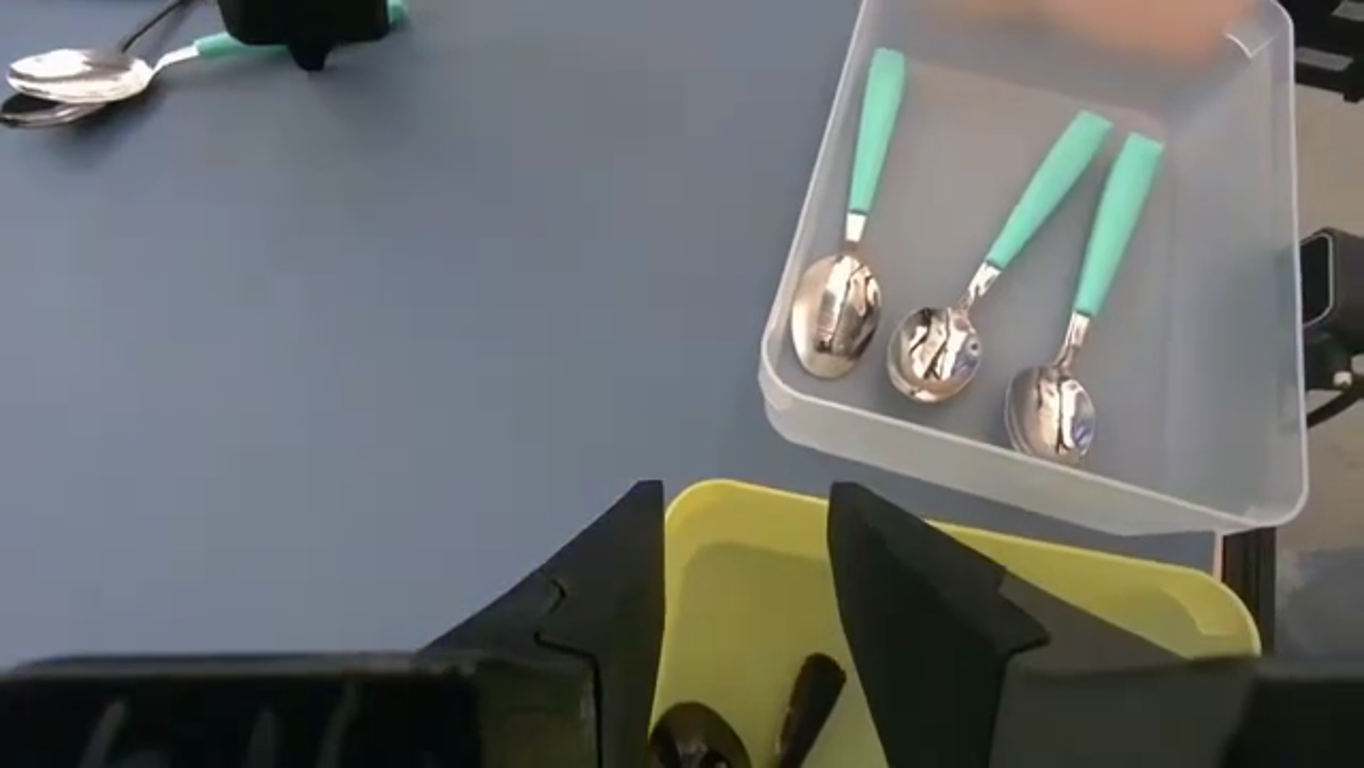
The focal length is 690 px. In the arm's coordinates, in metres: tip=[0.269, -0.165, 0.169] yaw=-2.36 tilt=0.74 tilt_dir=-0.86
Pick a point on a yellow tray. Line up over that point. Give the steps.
Yellow tray: pixel (1109, 587)
Going straight down, the gripper lands at: (687, 609)
Gap right in the picture ≈ 0.140 m
Gap up in the picture ≈ 0.003 m
Picture right, in the arm's axes = (cos(yaw), sin(yaw)) = (cos(-2.36), sin(-2.36)) = (-0.710, -0.704)
Picture up, in the arm's axes = (-sin(yaw), cos(yaw)) = (0.704, -0.710)
Move = gap right × picture right + gap up × picture up = 0.140 × (-0.710, -0.704) + 0.003 × (0.704, -0.710) = (-0.097, -0.101) m
Target = tip + move = (0.269, -0.165) + (-0.097, -0.101) = (0.172, -0.266) m
Length of the move = √((-0.097)² + (-0.101)²) = 0.140 m
Lined up already (within 0.02 m)? 0.140 ≥ 0.02, so no
